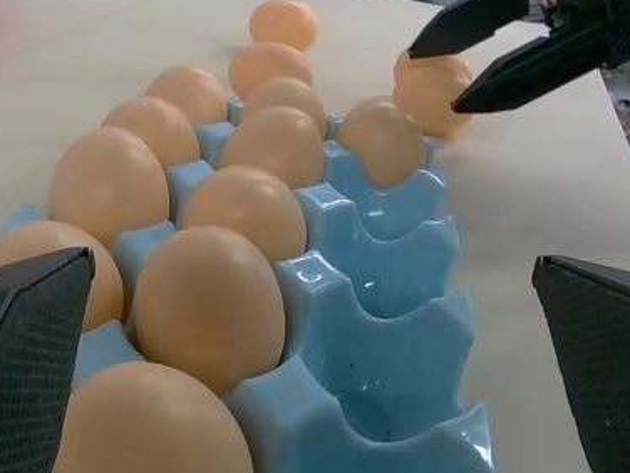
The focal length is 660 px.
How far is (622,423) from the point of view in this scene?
3.19 inches

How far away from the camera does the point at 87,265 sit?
0.102m

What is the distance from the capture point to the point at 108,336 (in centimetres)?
13.9

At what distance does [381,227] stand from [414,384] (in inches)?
2.90

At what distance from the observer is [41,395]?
80mm

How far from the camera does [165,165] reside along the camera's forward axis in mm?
211

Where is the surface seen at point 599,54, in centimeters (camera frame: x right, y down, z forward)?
(12.0, -7.7, 28.7)

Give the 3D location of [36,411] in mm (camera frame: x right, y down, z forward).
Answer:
(-34, 22, 79)

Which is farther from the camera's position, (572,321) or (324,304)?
(324,304)

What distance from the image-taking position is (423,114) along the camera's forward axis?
1.140 feet

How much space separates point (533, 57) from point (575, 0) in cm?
2.8

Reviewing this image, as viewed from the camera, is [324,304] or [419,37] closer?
[324,304]

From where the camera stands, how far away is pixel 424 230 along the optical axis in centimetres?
20.4

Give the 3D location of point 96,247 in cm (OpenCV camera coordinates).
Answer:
(-5.2, 0.3, 15.4)

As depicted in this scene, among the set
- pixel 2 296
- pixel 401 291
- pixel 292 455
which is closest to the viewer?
pixel 2 296

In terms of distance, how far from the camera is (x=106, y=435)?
0.104 m

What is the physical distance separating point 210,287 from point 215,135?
0.364ft

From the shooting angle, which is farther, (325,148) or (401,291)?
(325,148)

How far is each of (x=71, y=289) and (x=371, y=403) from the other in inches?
3.73

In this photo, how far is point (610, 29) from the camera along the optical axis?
281mm

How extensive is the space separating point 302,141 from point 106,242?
0.078 meters

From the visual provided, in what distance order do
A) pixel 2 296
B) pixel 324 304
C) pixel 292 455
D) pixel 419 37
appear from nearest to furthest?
pixel 2 296, pixel 292 455, pixel 324 304, pixel 419 37
